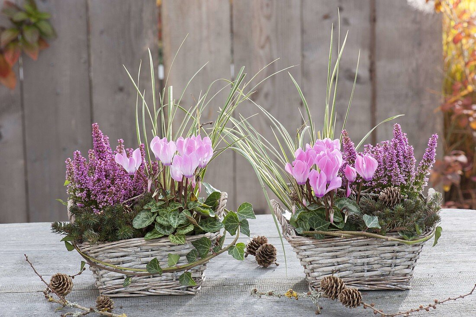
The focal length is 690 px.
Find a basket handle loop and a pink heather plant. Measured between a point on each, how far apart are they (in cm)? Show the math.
Basket handle loop: pixel (282, 219), depth ≈ 112.8 cm
Pink heather plant: pixel (393, 162), depth ≈ 107.9 cm
Offset in the image plane ≈ 19.4 cm
Depth offset = 112.8 - 107.9 = 4.9 cm
Straight-line distance = √(offset in the image plane² + depth offset²) = √(19.4² + 4.9²) = 20.0 cm
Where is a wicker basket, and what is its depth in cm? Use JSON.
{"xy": [353, 259], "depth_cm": 107.0}
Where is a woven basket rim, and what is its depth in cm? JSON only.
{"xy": [354, 238], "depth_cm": 105.0}
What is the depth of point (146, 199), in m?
1.087
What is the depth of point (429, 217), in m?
1.068
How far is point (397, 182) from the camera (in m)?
1.086
